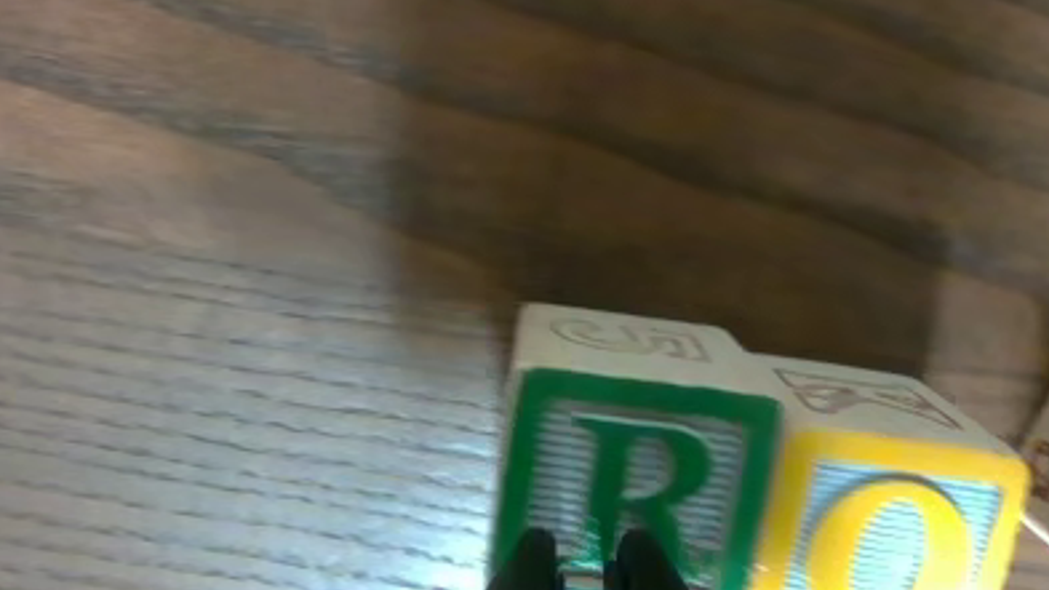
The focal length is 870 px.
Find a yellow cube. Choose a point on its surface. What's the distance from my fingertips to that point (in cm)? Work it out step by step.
Where the fingertips would meet: pixel (569, 579), depth ~ 9.5 cm
Yellow cube: pixel (900, 484), depth ~ 9.7 cm
Ahead = object depth - fingertip depth = 9.7 - 9.5 = 0.2 cm
Right of the fingertips ~ 3.7 cm
Down from the fingertips ~ -1.0 cm
Distance = sqrt(ahead**2 + right**2 + down**2) = sqrt(0.2**2 + 3.7**2 + (-1.0)**2) = 3.8 cm
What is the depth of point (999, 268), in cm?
12.5
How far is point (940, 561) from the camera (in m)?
0.099
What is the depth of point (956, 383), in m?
0.128
